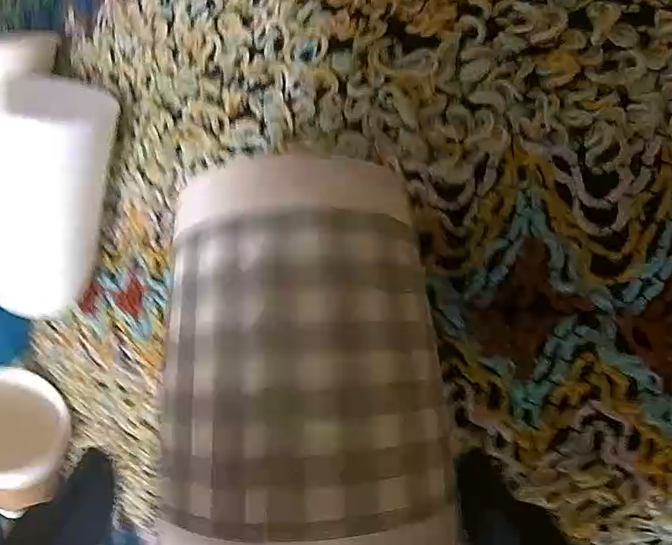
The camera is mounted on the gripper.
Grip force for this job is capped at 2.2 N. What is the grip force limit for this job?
The grip force limit is 2.2 N.

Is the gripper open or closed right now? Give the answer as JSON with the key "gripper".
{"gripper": "open"}

Checking: how far is pixel <287, 342> from my camera right now?
approximately 8.0 centimetres

Estimate depth: pixel <293, 328>.
approximately 8.1 centimetres

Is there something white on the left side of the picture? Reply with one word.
Yes

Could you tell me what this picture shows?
A checked, tapered cup-like object sits between two dark gripper fingertips above a colourful looped textile, with white cup-like items off to the left.

